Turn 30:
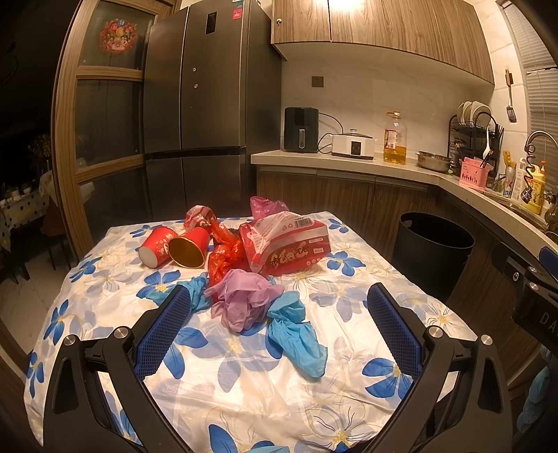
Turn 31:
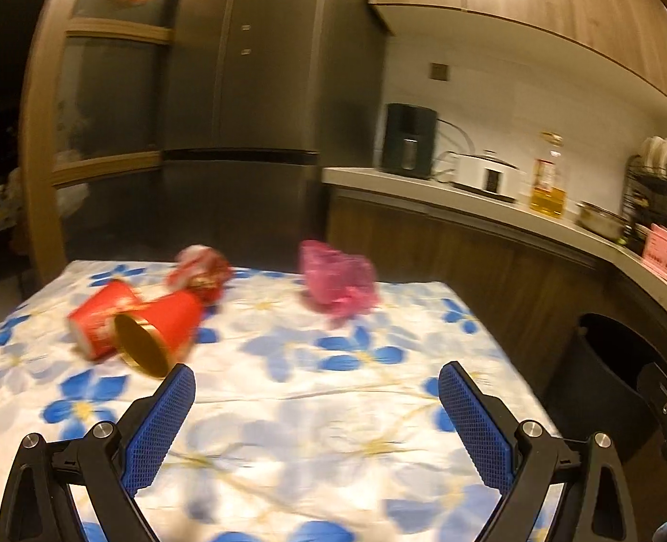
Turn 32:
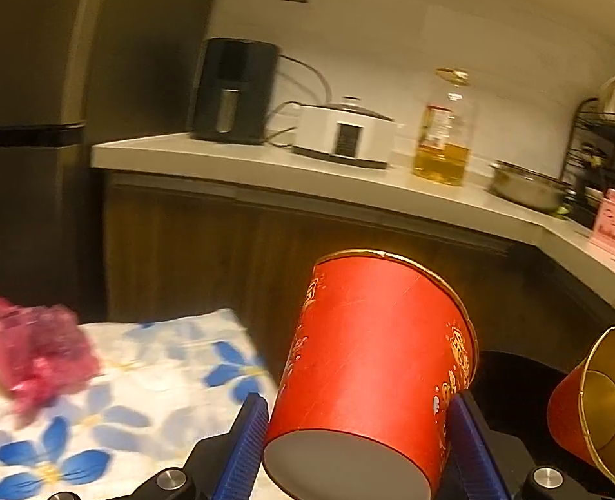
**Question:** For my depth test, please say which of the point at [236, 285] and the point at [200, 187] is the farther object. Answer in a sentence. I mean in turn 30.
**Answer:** That would be the point at [200, 187].

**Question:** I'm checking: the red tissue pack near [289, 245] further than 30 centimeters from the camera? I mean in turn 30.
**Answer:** yes

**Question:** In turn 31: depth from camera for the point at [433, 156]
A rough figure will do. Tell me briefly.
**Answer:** Roughly 112 centimeters.

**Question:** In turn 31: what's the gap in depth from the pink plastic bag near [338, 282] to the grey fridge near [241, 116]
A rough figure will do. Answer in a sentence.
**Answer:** The grey fridge near [241, 116] is 45 centimeters farther back.

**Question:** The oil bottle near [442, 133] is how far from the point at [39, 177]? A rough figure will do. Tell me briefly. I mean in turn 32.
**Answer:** Close to 100 centimeters.

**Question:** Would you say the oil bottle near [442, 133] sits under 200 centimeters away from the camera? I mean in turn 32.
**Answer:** yes

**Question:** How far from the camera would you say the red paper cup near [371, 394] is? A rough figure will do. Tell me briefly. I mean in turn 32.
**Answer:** Somewhere near 10 centimeters.

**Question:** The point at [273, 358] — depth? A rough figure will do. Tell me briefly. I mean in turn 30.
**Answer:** Looks like 24 centimeters.

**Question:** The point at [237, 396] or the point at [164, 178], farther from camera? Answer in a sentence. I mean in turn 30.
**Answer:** The point at [164, 178] is further.

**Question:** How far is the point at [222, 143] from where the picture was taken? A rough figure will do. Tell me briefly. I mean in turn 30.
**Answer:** Approximately 97 centimeters.

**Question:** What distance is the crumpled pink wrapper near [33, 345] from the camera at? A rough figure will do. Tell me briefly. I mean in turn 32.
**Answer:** Depth: 28 centimeters.

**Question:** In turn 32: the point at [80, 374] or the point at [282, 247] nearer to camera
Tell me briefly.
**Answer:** Going with the point at [80, 374].

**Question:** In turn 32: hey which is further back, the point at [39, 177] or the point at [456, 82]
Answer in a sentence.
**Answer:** That's the point at [456, 82].

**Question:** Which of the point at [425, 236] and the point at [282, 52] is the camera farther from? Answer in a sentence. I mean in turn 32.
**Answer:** The more distant is the point at [282, 52].

